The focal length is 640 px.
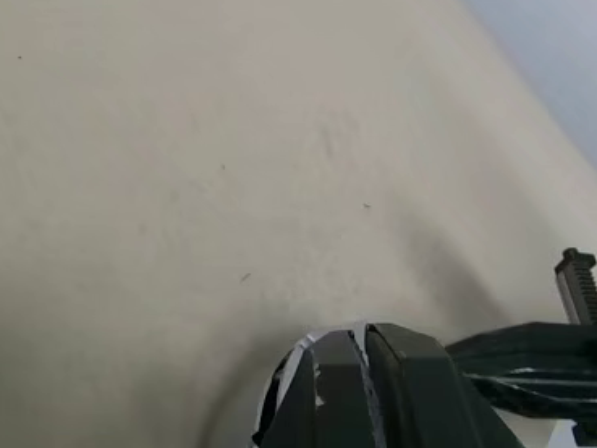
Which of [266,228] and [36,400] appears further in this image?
[266,228]

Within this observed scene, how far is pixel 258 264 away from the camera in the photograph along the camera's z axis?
22.6 cm

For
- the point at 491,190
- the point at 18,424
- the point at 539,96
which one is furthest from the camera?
the point at 539,96

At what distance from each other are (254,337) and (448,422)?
0.14m

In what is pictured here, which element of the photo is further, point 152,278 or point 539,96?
point 539,96

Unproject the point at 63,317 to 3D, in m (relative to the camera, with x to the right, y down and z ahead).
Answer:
(-0.061, 0.024, 0.163)

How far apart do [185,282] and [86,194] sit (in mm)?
39

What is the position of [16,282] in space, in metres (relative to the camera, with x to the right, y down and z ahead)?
(-0.071, 0.015, 0.159)

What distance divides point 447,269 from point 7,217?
0.21 m

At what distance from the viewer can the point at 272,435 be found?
0.07m

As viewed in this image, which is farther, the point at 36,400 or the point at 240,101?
the point at 240,101

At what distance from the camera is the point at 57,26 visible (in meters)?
0.22

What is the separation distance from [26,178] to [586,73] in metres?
0.56

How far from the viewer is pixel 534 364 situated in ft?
0.69

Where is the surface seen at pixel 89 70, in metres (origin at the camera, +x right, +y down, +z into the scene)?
(-0.070, -0.051, 0.218)

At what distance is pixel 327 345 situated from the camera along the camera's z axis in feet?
0.29

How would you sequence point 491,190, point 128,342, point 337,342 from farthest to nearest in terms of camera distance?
point 491,190 > point 128,342 > point 337,342

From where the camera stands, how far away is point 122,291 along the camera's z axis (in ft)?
0.59

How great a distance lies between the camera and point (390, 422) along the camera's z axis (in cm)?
7.1

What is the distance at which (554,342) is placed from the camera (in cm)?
21.8

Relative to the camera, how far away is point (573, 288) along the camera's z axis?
0.25m

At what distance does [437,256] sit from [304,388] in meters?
0.25

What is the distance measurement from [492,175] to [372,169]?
14.1cm
